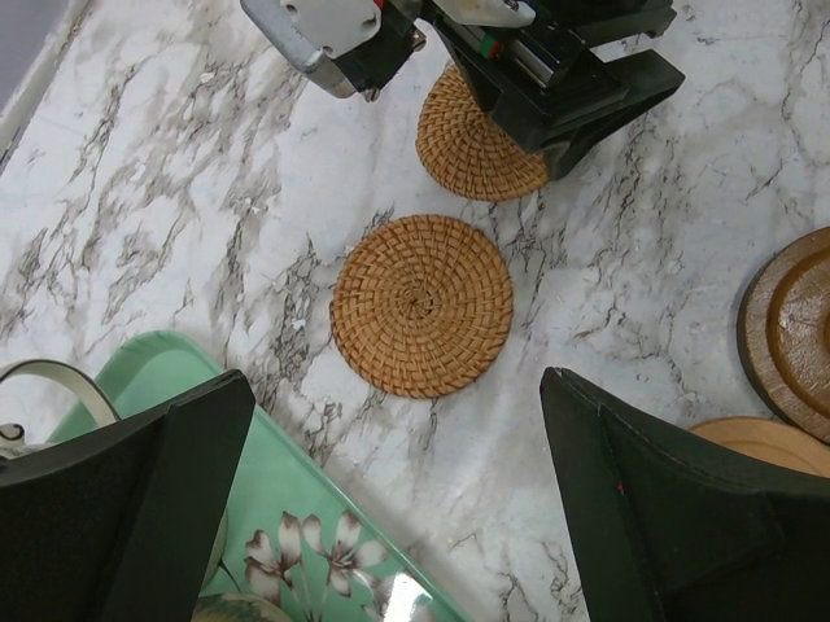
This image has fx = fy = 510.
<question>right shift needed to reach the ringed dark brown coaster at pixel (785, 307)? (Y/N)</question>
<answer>Y.</answer>
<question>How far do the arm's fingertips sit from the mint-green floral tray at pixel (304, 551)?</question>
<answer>18.6cm.</answer>
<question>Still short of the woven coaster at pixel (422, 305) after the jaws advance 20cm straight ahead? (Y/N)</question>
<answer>N.</answer>
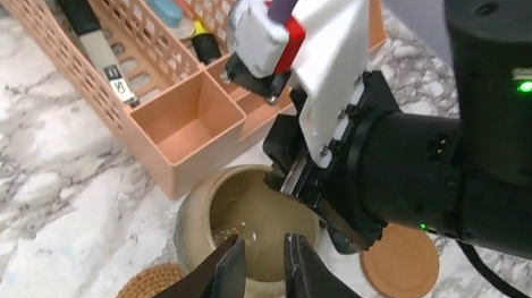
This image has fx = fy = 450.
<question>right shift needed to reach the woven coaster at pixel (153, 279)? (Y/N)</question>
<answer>N.</answer>
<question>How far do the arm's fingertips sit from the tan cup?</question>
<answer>19.6cm.</answer>
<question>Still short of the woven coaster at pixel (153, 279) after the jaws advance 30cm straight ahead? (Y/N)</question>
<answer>N.</answer>
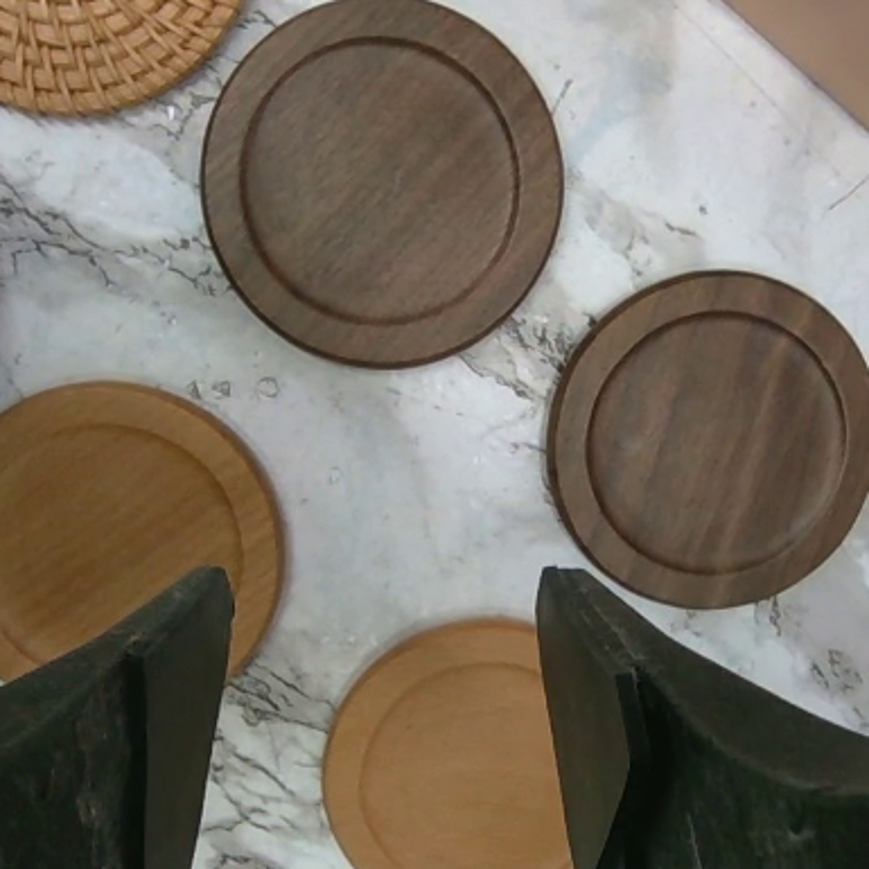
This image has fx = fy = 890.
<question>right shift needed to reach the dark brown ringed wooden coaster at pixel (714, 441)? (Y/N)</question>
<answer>Y.</answer>
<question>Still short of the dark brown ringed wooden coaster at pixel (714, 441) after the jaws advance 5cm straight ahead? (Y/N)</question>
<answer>Y.</answer>
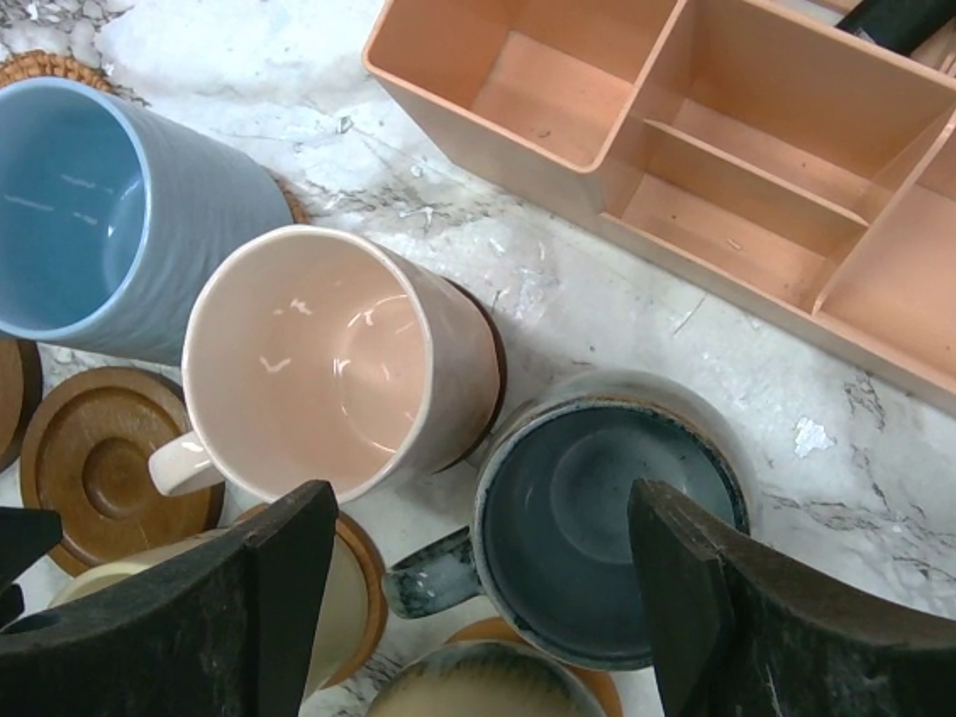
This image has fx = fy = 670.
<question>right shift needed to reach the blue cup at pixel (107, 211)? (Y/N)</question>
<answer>N.</answer>
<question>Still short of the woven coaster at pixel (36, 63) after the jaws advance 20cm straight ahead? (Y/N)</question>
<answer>Y.</answer>
